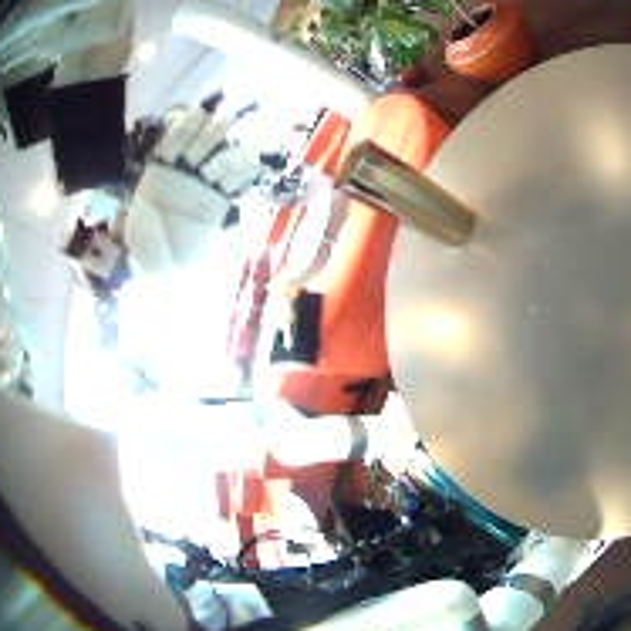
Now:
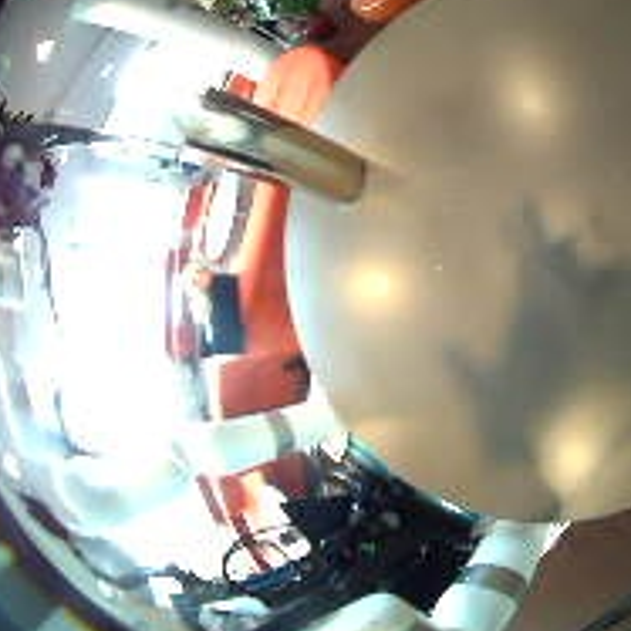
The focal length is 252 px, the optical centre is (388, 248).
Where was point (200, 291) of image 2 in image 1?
[287, 302]
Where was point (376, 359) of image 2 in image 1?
[464, 382]
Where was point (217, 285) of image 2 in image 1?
[302, 299]
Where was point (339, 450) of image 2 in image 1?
[399, 466]
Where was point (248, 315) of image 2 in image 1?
[327, 330]
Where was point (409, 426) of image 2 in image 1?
[483, 444]
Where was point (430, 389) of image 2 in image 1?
[509, 412]
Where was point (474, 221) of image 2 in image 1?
[564, 275]
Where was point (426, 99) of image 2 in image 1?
[530, 168]
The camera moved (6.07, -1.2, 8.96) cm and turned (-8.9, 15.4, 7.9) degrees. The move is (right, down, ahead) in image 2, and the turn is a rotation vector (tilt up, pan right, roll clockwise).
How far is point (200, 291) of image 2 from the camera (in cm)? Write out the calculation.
Match in image 1: (287, 302)
Lens distortion: too large to triangulate
Estimated depth ≈ 95.9 cm
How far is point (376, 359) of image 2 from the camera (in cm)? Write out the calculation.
Match in image 1: (464, 382)
Lens distortion: too large to triangulate
Estimated depth ≈ 35.9 cm
